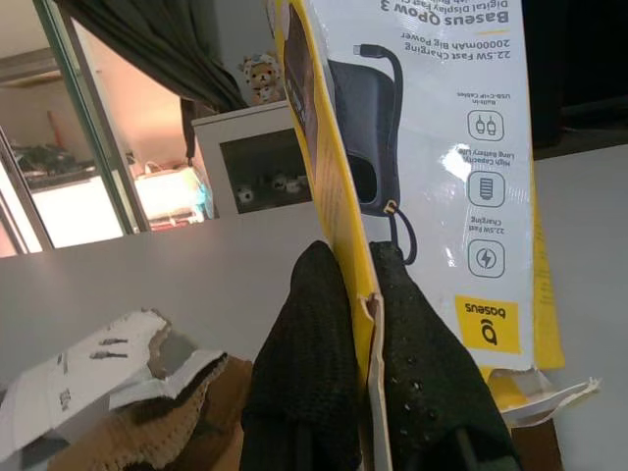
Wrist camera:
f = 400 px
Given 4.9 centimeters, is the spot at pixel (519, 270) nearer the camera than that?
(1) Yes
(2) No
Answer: (2) No
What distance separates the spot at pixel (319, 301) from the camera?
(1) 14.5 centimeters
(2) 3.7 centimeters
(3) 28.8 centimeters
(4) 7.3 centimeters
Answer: (4) 7.3 centimeters
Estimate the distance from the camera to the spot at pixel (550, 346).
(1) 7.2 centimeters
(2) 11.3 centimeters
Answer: (2) 11.3 centimeters
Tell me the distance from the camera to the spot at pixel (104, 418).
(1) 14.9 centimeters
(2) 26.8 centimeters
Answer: (2) 26.8 centimeters
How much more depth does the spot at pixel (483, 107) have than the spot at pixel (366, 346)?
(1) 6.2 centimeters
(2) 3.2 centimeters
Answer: (1) 6.2 centimeters
